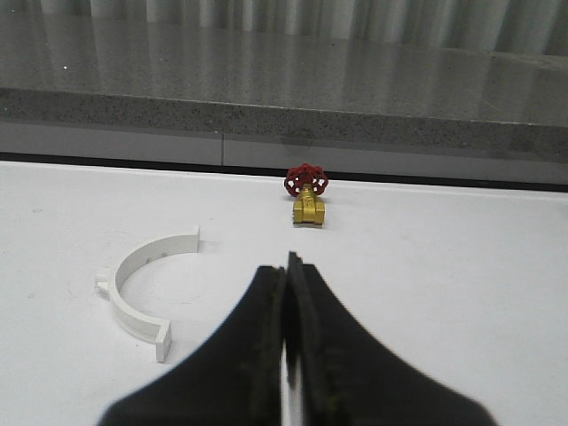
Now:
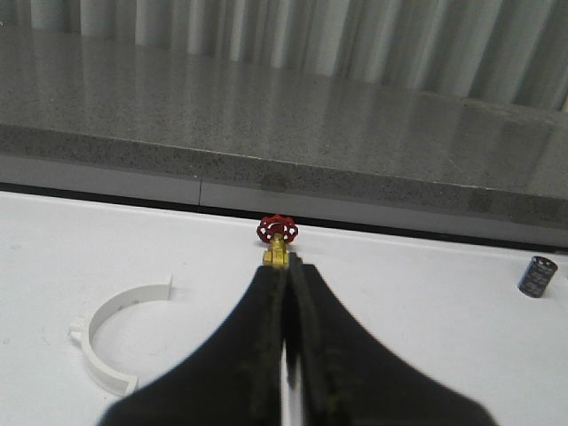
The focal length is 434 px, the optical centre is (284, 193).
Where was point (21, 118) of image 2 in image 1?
[35, 83]
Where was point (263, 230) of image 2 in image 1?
[291, 183]
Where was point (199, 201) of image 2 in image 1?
[221, 162]
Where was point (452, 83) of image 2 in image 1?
[477, 36]
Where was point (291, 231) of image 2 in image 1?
[320, 182]
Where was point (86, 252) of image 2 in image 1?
[109, 212]
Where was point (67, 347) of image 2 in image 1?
[94, 298]
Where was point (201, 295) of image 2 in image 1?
[230, 246]
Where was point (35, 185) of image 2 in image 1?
[54, 153]
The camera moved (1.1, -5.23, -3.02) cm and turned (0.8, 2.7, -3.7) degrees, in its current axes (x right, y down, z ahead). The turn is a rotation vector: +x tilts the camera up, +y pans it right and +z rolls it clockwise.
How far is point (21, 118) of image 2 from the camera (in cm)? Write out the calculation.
Same point in image 1: (35, 83)
Lens distortion: small
Corrected for the turn = (35, 83) rotated by (-0.8, -2.7, 3.7) degrees = (16, 70)
Parallax in y = 70 − 118 = -48 px
Pixels from centre = 70 − 193 = -123 px
Depth = (focal length × move down − pixels from centre × move ahead) / parallax = (434 × (-5.23) − (-123) × (-3.02)) / (-48) = (-2269.82 − 371.46) / (-48) = -2641.28 / (-48) = 55.0 cm
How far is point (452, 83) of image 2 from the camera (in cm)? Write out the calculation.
Same point in image 1: (477, 36)
Lens distortion: small
Corrected for the turn = (477, 36) rotated by (-0.8, -2.7, 3.7) degrees = (461, 58)
Parallax in y = 58 − 83 = -25 px
Pixels from centre = 58 − 193 = -135 px
Depth = (focal length × move down − pixels from centre × move ahead) / parallax = (434 × (-5.23) − (-135) × (-3.02)) / (-25) = (-2269.82 − 407.7) / (-25) = -2677.52 / (-25) = 107.1 cm
